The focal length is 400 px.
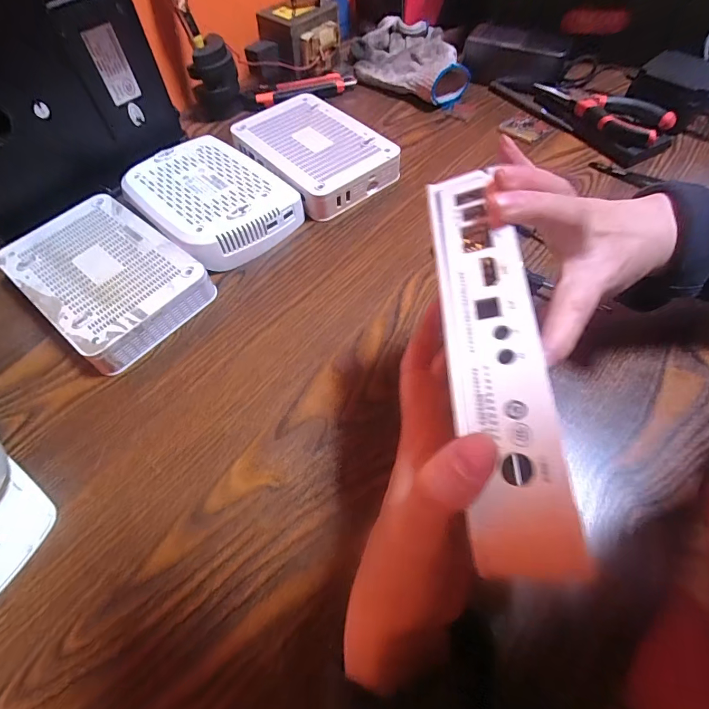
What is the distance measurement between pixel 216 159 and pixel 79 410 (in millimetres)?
287

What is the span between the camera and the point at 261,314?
0.354 metres

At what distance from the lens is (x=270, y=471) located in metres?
0.280

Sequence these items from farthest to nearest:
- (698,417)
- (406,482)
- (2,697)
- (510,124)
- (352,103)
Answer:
(352,103)
(510,124)
(698,417)
(2,697)
(406,482)

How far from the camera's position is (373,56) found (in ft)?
1.821

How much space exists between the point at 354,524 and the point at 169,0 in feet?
1.913

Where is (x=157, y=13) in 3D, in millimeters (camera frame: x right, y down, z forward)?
(-238, -411, 476)

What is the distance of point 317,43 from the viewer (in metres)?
0.506

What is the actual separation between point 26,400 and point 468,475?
0.353 m

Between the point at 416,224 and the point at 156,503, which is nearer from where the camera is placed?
the point at 156,503

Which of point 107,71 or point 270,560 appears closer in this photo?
point 270,560

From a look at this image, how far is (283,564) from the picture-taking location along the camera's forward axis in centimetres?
24.9

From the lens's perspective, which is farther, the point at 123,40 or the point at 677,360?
the point at 123,40

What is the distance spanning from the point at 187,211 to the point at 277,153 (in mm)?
121

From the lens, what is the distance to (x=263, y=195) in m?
0.390

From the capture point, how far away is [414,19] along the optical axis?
0.585 metres

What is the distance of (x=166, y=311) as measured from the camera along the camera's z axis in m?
0.329

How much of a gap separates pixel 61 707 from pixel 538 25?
2.602ft

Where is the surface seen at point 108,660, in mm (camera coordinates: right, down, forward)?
(-141, 175, 224)

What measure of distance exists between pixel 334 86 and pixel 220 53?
5.65 inches

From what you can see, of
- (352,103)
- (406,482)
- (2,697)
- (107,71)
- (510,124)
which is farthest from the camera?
(352,103)

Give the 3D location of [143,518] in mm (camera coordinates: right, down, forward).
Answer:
(-142, 110, 264)

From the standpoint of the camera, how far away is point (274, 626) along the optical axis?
231mm
